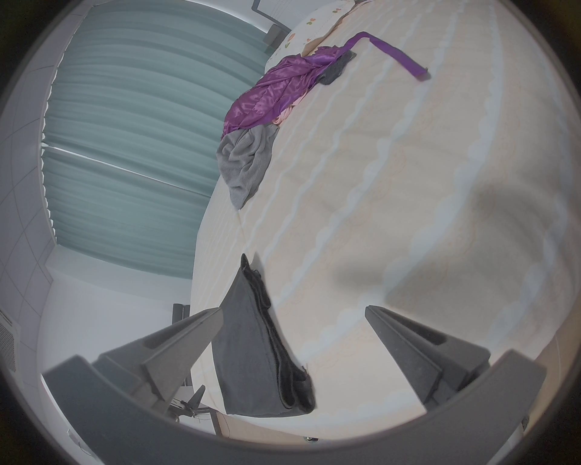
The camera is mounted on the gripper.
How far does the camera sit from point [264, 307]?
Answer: Approximately 0.213 m.
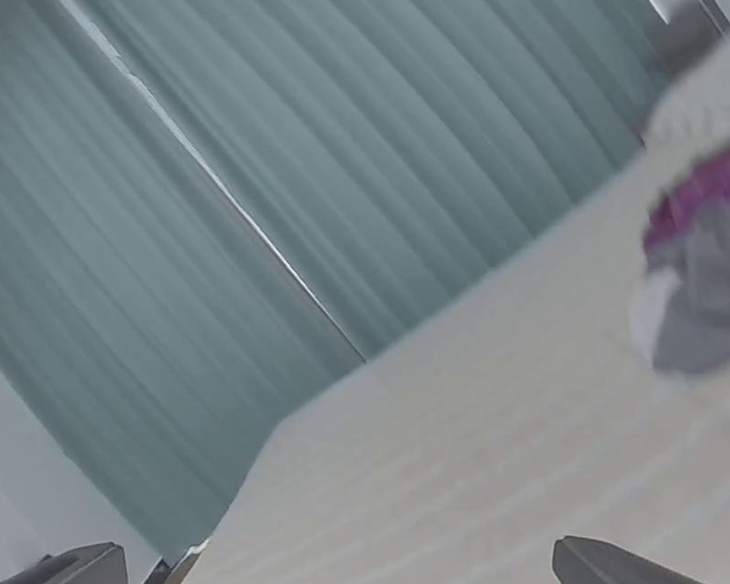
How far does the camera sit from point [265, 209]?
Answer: Approximately 1.741 m.
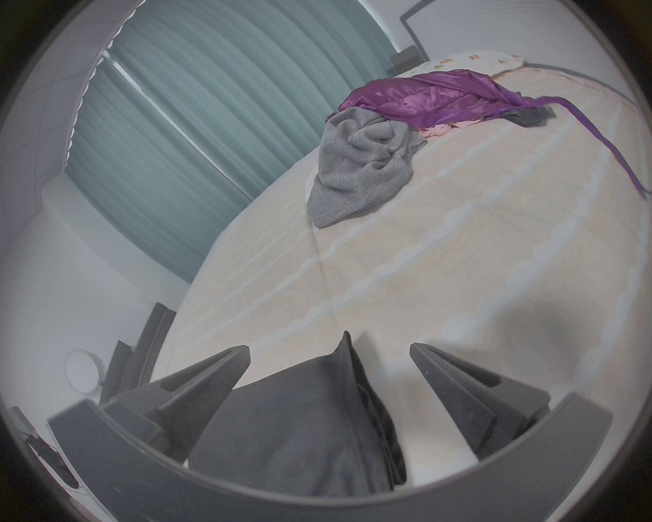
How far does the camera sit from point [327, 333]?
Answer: Approximately 0.157 m.
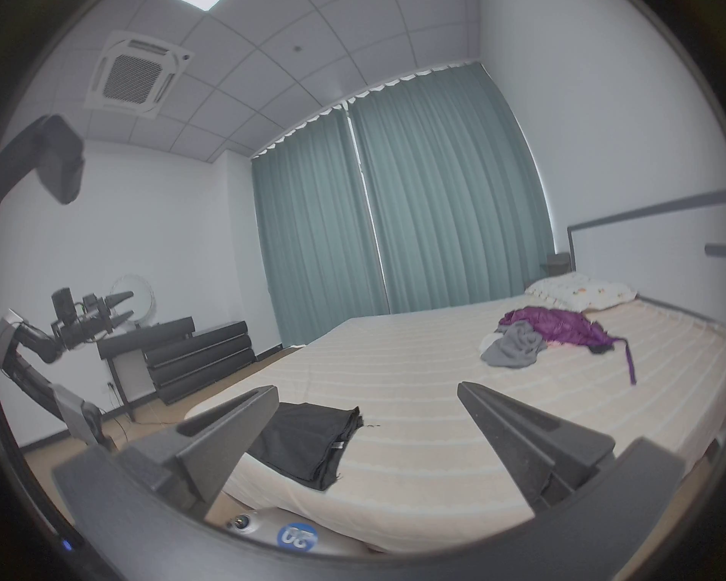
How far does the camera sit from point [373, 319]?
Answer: Approximately 1.634 m.
